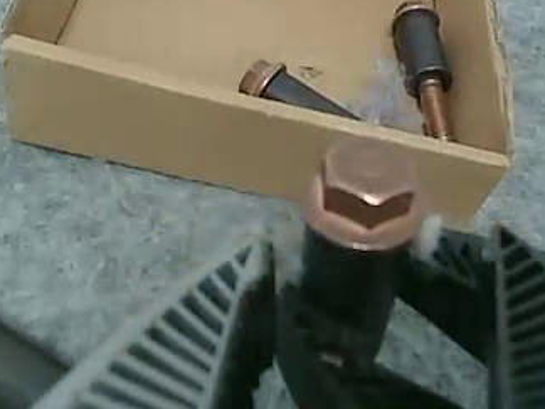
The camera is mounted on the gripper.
Input: What is the distance between the camera and the sleeve at (x=342, y=275) (cm)? Just the number.
Output: 11.7
Input: What's the straight distance from the spot at pixel (x=116, y=285) over to the spot at pixel (x=73, y=64) (cm)? Just the number.
Output: 5.8
Input: Less than 7 cm between the lens and the spot at pixel (x=365, y=290)?
Output: No.
Input: How far apart are the sleeve at (x=342, y=275) and the spot at pixel (x=9, y=355) in real space, point to point (cm)? Just the number.
Output: 9.4
